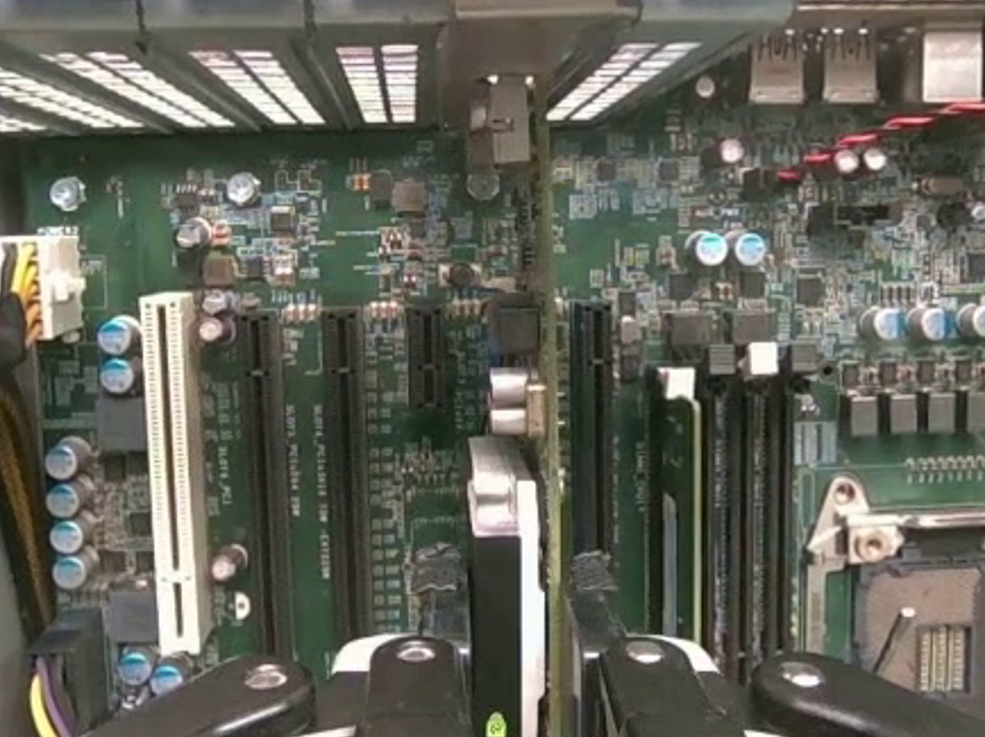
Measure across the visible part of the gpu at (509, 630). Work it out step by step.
Actual size ≈ 1.2 cm
Edges: (470, 632), (543, 630)
Size in pixels = sqrt((543 - 470)^2 + (632 - 630)^2) = 73 px
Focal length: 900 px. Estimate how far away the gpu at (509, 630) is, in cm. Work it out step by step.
Distance from the camera = focal length * actual size / size in pixels = 900 * 1.2 / 73 = 14.8 cm
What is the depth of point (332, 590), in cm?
22.7
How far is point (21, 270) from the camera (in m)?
0.190
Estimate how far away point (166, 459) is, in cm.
21.1
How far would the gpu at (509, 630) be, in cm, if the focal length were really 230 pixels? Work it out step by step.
Distance from the camera = focal length * actual size / size in pixels = 230 * 1.2 / 73 = 3.8 cm
